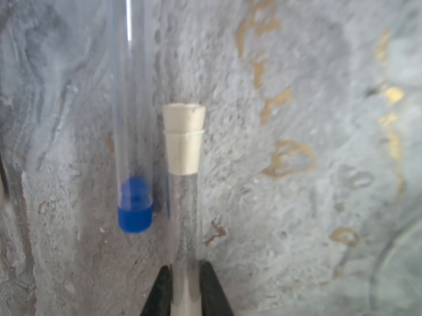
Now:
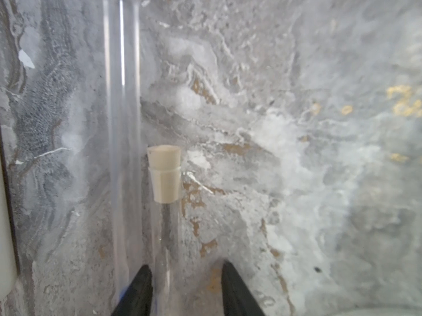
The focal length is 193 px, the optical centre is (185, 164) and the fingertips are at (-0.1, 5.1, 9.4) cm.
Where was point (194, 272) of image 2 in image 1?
[246, 152]
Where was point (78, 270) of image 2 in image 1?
[79, 175]
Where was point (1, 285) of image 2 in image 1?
out of view
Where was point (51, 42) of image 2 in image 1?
out of view
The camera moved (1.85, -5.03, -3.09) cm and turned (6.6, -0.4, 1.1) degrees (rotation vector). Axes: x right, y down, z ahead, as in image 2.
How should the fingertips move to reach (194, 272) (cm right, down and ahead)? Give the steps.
In image 1: (246, 152)
Lens distortion: small
With the camera's turn undone = (246, 152) rotated by (-6.6, 0.4, -1.1) degrees = (247, 173)
Shift in y = 173 − 272 = -99 px
Pixels from centre = 173 − 164 = 9 px
Depth = (focal length × move down − pixels from centre × move ahead) ÷ shift = (193 × (-5.03) − 9 × (-3.09)) ÷ (-99) = (-970.79 − (-27.81)) ÷ (-99) = -942.98 ÷ (-99) = 9.5 cm
Right of the camera ≈ 0.4 cm
Down from the camera ≈ 5.0 cm
Offset = (right, down, depth) − fingertips = (0.4, 5.0, 9.5) − (-0.1, 5.1, 9.4) = (0.5, -0.1, 0.1) cm
Between the fingers? yes
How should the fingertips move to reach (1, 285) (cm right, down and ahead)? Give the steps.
In image 1: out of view, so can't triangulate
Estimated depth ≈ 14.1 cm
Right of the camera ≈ -13.6 cm
Down from the camera ≈ 8.3 cm
Offset = (right, down, depth) − fingertips = (-13.6, 8.3, 14.1) − (-0.1, 5.1, 9.4) = (-13.5, 3.2, 4.7) cm
Between the fingers? no
